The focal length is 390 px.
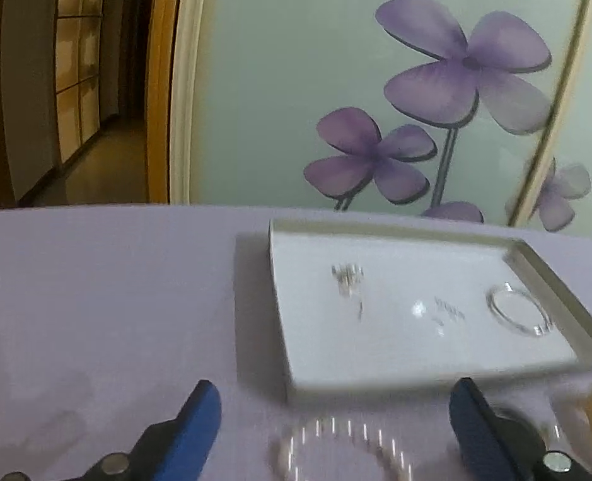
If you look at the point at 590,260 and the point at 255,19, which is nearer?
the point at 590,260

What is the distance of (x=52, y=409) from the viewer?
0.623 feet

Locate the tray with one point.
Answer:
(297,376)

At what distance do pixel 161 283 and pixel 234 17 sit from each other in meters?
0.516

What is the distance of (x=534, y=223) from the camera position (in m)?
0.954

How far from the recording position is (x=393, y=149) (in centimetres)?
77.2

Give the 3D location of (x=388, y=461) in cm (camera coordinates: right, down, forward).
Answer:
(5.1, 12.5, 19.0)

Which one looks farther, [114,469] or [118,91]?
[118,91]

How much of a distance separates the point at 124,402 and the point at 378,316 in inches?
7.86

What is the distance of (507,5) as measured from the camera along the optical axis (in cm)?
60.5

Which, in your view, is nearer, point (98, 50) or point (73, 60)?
point (73, 60)

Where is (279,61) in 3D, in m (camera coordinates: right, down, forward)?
(-0.036, -0.326, 0.651)

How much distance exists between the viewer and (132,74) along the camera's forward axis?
130.68 inches

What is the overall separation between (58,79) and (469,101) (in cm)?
248.9

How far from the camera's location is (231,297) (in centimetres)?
30.2

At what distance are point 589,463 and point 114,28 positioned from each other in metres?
3.797

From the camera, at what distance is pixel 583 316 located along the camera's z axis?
11.69 inches

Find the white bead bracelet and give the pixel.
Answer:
(343, 471)

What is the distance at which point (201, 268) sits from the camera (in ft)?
1.083
